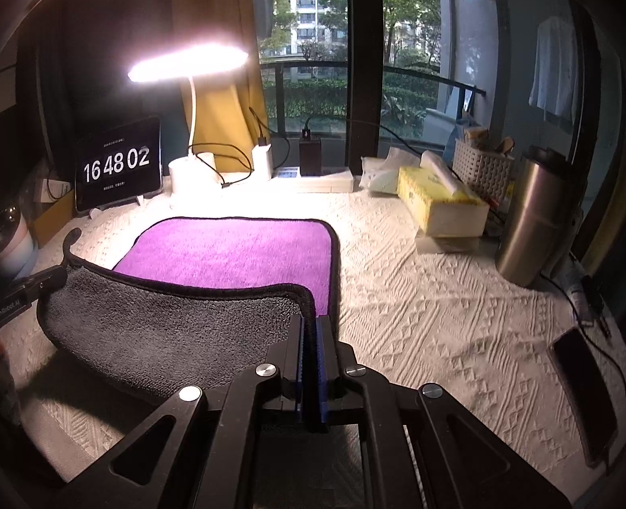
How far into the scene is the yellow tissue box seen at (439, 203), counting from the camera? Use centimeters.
25.4 cm
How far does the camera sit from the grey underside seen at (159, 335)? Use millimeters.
137 mm
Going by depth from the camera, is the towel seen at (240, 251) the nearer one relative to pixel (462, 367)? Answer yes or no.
No
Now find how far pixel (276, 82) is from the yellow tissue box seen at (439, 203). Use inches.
76.6 in
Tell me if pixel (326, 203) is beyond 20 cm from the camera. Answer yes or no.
Yes
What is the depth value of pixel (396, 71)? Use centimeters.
147.9 cm
